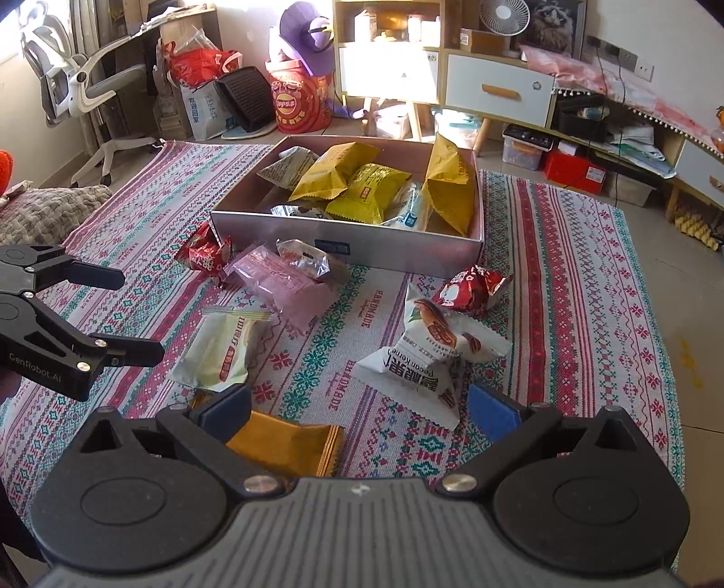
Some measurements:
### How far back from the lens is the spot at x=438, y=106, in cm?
About 103.5 centimetres from the camera.

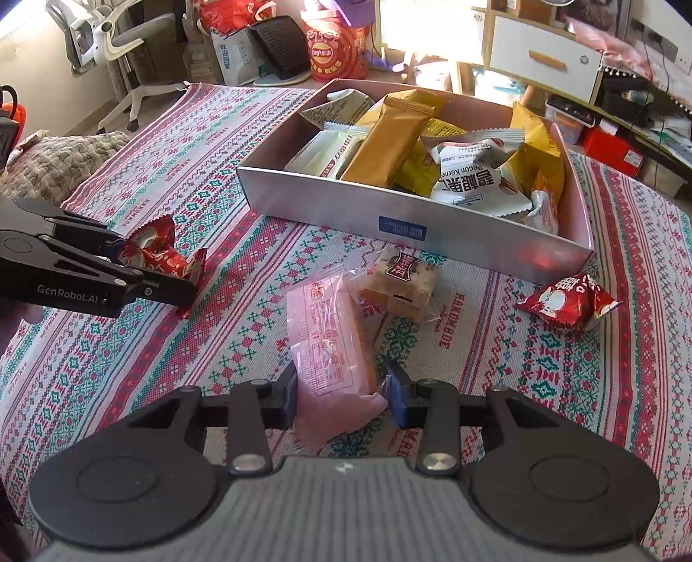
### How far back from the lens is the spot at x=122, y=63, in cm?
About 111.6 centimetres from the camera.

